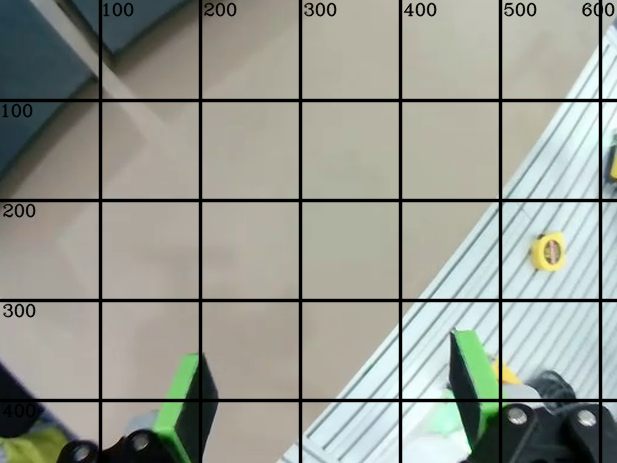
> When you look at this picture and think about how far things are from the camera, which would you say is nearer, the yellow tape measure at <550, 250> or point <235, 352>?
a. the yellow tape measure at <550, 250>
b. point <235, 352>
b
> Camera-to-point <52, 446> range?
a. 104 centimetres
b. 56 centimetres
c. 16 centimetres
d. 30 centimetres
a
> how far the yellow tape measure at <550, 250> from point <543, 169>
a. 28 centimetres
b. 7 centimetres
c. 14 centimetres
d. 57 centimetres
c
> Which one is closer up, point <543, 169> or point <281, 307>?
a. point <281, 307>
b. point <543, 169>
a
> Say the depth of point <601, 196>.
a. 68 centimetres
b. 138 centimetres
a
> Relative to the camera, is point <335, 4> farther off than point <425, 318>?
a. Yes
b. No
b
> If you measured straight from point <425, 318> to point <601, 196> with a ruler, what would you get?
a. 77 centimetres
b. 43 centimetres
b
